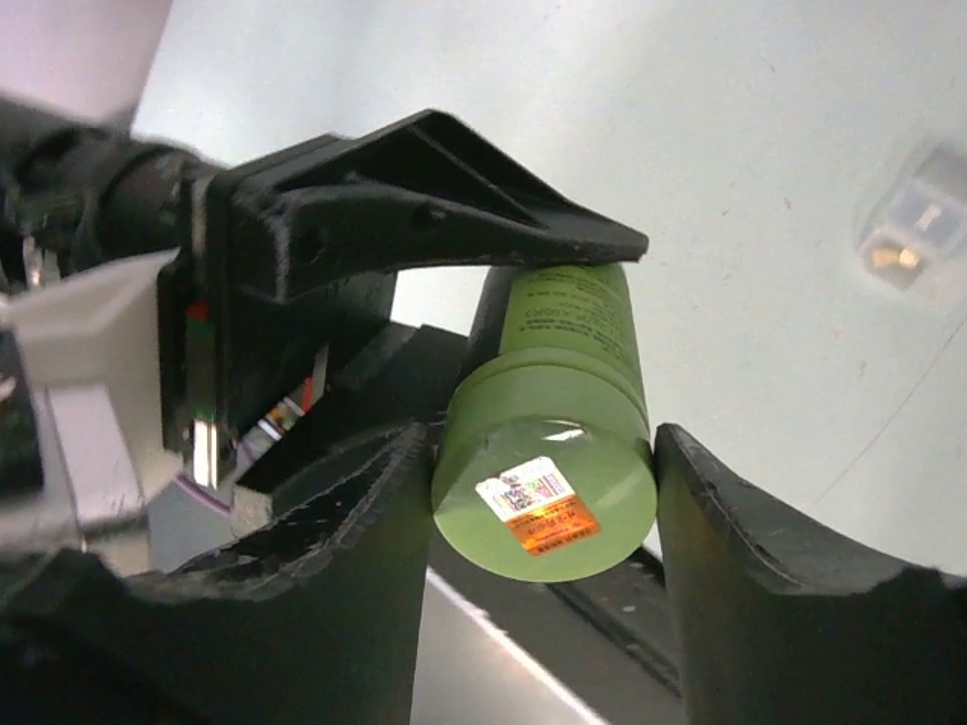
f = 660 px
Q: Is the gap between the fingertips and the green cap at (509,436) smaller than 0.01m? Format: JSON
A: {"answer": false}
